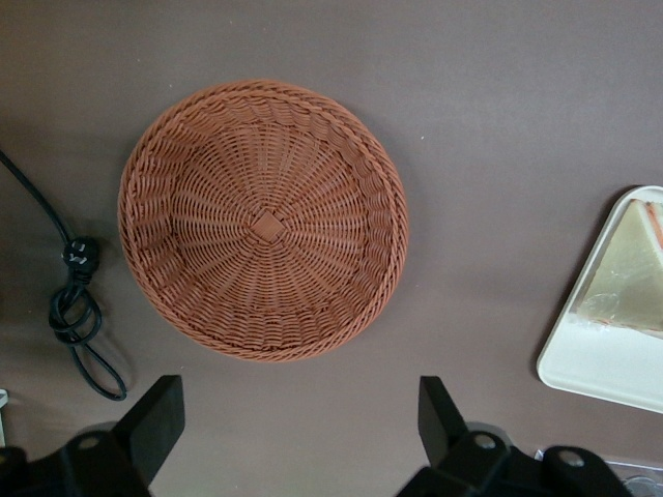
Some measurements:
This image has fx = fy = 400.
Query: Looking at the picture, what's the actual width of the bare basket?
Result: 29cm
